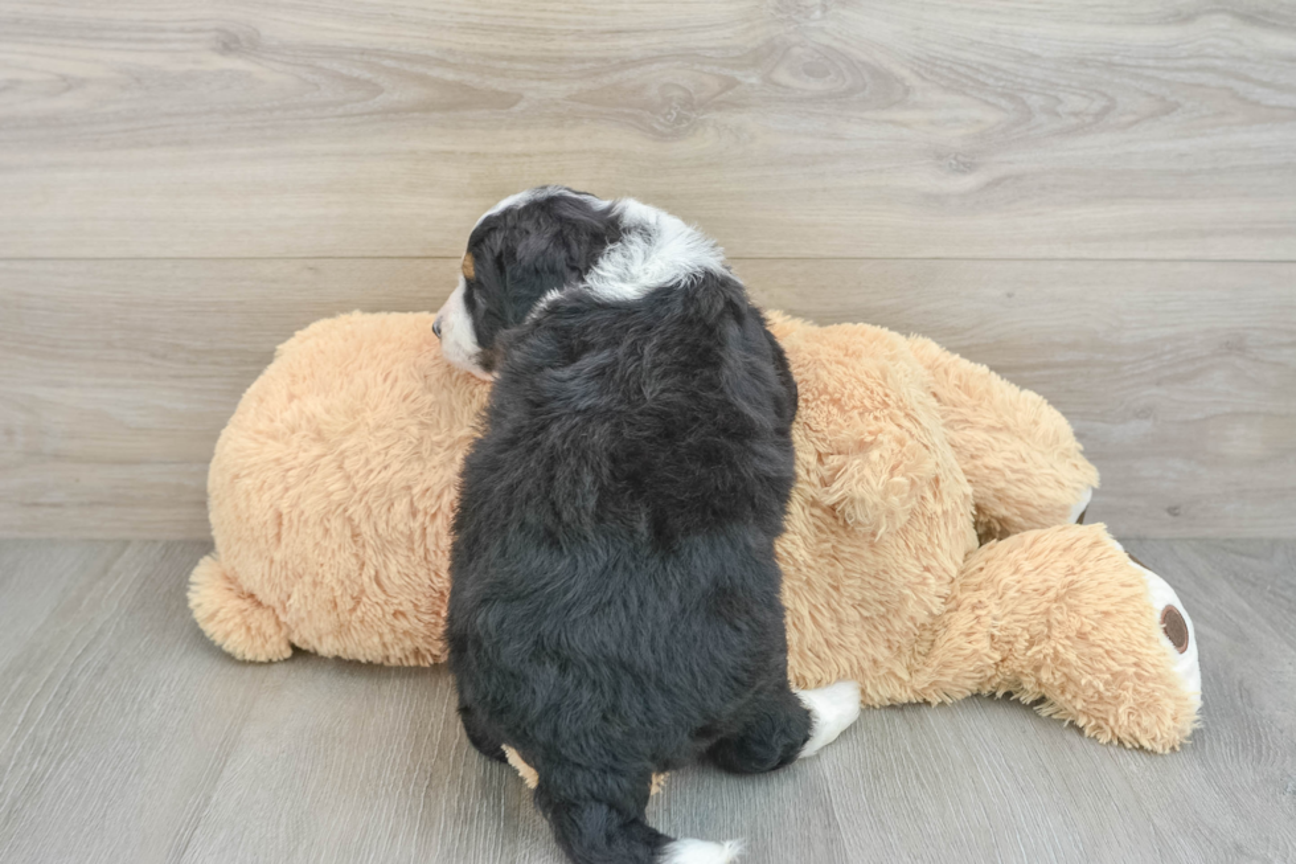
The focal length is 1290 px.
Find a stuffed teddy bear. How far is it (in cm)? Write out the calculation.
Position in the image: (856, 544)
Edges: (213, 473), (1173, 592)
Size in pixels = sqrt((1173 - 213)^2 + (592 - 473)^2) = 967 px
Physical size: about 68.0 cm
Depth = focal length * physical size / size in pixels = 1290 * 68.0 / 967 = 90.7 cm
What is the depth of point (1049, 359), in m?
1.051
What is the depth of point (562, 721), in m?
0.722
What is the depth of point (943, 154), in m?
0.991
